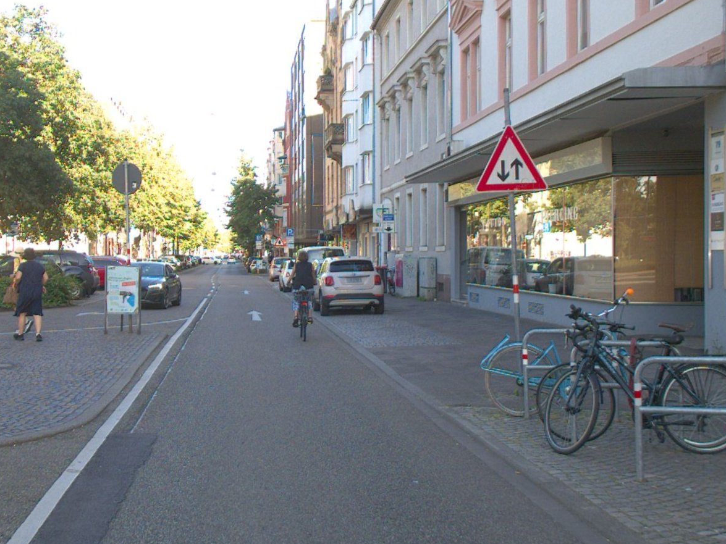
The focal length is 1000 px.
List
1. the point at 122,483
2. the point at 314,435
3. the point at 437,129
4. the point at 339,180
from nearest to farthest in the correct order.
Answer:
the point at 122,483 → the point at 314,435 → the point at 437,129 → the point at 339,180

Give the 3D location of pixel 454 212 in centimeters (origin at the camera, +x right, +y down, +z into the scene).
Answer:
(282, -178, 3138)

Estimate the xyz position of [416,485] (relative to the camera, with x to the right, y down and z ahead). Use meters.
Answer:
(0.37, 1.43, 7.09)

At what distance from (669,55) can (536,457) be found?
9644 millimetres

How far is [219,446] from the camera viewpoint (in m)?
8.37

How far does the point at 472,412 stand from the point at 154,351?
686 cm

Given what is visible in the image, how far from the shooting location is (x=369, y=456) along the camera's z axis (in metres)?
8.10

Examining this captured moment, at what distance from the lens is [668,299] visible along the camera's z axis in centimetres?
1820

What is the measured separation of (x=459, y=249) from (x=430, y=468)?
2369 centimetres

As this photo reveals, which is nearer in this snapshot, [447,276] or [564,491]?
[564,491]

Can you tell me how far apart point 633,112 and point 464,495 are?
10631 millimetres

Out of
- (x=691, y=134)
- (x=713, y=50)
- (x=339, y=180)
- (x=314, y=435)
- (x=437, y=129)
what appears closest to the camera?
(x=314, y=435)

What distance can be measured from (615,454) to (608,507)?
1.63 metres

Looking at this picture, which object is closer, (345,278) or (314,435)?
(314,435)

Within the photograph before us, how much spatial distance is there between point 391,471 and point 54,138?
33098 millimetres

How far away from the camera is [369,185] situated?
4807cm

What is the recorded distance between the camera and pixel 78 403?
1025cm

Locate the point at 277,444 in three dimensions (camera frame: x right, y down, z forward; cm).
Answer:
(-73, 141, 851)

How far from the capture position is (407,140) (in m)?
39.7

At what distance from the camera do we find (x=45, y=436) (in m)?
8.32

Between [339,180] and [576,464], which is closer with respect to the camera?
[576,464]

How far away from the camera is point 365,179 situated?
50282 mm

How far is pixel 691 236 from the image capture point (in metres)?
18.2
